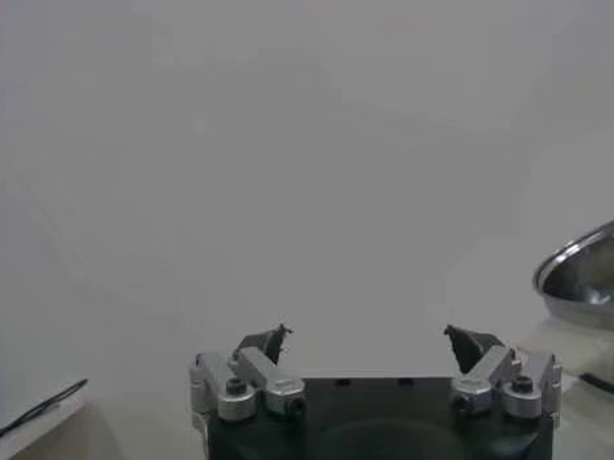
1. Give me the depth of point [146, 101]. Answer in a sentence.
It's about 27.5 inches away.
2. Tell me how far into the scene point [159, 179] sits, measured from the camera. Answer in a sentence.
It's 27.8 inches away.
3. What distance is point [610, 438] from the camera at? Answer in a sentence.
Its depth is about 11.6 inches.
4. How far does the camera sit from point [500, 228]? Tell me briefly.
Looks like 25.4 inches.
